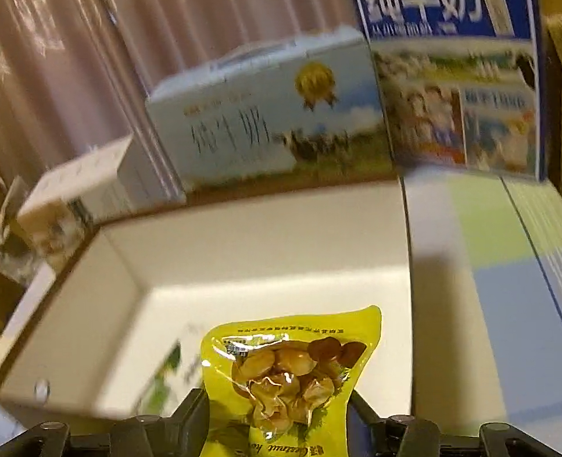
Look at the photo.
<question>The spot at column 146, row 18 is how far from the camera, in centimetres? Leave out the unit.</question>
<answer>131.4</answer>
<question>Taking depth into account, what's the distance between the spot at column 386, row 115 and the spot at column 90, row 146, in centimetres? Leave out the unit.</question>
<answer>136.2</answer>
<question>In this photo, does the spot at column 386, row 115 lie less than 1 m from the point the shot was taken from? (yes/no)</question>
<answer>yes</answer>
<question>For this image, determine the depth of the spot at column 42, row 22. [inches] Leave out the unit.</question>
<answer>50.9</answer>
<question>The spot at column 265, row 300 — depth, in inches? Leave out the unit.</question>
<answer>18.2</answer>
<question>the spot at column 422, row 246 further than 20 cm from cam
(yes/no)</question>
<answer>yes</answer>
